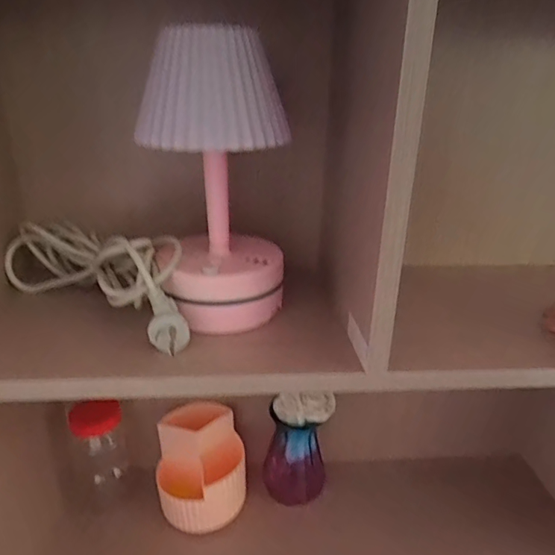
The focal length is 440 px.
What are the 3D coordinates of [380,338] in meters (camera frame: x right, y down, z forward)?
(0.082, 0.048, 0.352)

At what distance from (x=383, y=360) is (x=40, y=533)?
0.481 metres

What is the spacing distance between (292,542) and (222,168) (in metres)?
0.519

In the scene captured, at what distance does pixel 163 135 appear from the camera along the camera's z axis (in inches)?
13.60

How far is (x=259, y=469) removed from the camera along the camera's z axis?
2.163ft

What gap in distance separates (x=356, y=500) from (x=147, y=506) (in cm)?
30.2

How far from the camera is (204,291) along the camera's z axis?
0.389 metres

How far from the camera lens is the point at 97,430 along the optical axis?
0.568m

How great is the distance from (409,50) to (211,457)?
0.525 metres

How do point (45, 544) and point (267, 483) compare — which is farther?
point (267, 483)

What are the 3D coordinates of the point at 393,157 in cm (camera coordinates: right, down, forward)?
(7.8, -8.1, 29.7)

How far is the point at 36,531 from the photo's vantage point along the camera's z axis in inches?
21.14

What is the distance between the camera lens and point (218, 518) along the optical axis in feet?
1.846

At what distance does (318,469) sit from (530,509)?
32.6 cm

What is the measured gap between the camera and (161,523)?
0.600 meters

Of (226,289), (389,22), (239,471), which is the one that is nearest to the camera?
(389,22)

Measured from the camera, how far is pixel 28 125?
0.506 meters

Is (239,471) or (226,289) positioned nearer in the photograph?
(226,289)

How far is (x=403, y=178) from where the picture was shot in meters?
0.301

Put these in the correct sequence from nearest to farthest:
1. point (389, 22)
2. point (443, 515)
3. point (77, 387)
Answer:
point (389, 22)
point (77, 387)
point (443, 515)

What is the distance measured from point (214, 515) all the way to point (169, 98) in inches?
19.38

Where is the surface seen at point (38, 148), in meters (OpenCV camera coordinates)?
(-0.277, -0.150, 0.515)

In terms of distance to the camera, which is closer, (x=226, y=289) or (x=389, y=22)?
(x=389, y=22)
